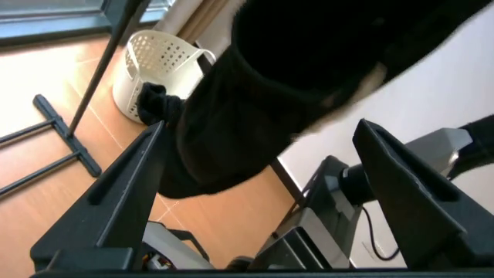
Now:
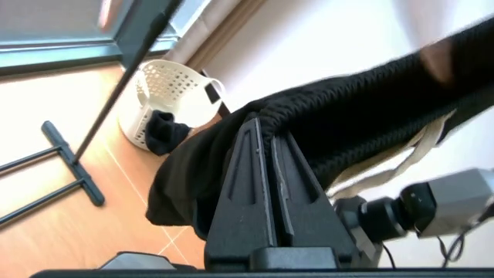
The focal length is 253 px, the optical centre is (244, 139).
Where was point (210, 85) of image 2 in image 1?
[202, 56]
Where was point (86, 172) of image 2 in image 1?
[81, 145]
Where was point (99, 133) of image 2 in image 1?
[92, 106]
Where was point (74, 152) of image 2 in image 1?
[68, 125]
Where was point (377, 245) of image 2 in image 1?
[356, 206]
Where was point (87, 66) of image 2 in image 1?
[76, 38]
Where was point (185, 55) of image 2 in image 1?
[176, 26]
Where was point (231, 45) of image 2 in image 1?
[224, 15]
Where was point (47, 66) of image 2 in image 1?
[33, 38]
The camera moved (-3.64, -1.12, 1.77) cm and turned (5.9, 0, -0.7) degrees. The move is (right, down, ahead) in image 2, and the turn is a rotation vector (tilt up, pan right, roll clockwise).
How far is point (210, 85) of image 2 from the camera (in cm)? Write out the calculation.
Same point in image 1: (202, 56)
Lens distortion: small
Corrected for the turn = (202, 56) rotated by (-5.9, 0, 0.7) degrees = (204, 84)
Shift in x = 204 - 210 = -6 px, too small to triangulate
Estimated depth ≈ 132.6 cm
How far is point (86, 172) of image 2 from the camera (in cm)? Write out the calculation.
Same point in image 1: (81, 145)
Lens distortion: small
Corrected for the turn = (81, 145) rotated by (-5.9, 0, 0.7) degrees = (80, 169)
Shift in x = 80 - 86 = -6 px, too small to triangulate
Estimated depth ≈ 101.1 cm
